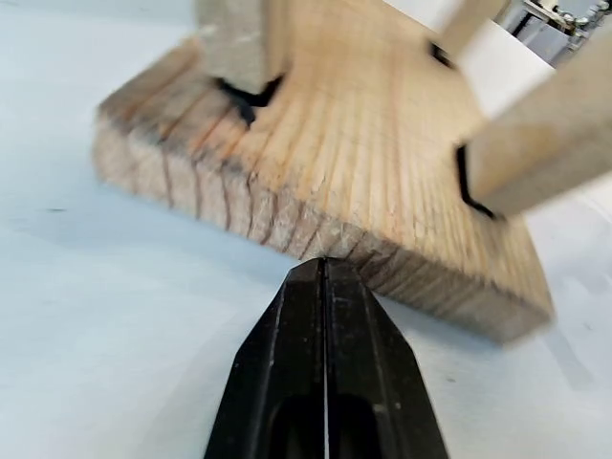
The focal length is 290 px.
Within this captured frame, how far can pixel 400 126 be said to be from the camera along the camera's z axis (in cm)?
12.8

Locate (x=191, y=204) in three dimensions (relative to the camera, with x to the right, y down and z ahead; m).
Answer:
(-0.039, -0.014, 0.091)

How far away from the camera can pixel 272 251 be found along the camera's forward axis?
0.096m

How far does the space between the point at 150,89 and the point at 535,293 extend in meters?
0.137

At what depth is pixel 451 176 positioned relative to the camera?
122mm

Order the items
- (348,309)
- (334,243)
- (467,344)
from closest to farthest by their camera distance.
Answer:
(348,309)
(334,243)
(467,344)

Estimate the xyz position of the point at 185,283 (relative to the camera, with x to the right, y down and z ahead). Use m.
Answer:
(-0.038, 0.010, 0.085)

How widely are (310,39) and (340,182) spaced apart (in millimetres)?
96

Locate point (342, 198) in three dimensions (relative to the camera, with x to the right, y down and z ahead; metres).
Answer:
(0.008, -0.015, 0.087)

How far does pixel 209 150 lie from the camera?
0.080m

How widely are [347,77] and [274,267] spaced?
97mm

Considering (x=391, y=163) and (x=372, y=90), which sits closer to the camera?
(x=391, y=163)

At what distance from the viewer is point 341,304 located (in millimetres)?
68

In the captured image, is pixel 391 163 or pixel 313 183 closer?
pixel 313 183

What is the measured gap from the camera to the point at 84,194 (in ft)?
0.283

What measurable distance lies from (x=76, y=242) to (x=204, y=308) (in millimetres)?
39

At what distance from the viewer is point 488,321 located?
0.356ft

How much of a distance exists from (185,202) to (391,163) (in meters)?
0.073

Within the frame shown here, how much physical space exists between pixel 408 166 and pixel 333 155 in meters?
0.034

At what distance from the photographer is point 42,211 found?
0.265 ft

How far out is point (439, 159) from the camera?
0.409 ft

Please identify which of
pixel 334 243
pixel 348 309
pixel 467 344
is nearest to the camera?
pixel 348 309

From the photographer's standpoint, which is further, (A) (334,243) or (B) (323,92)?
(B) (323,92)
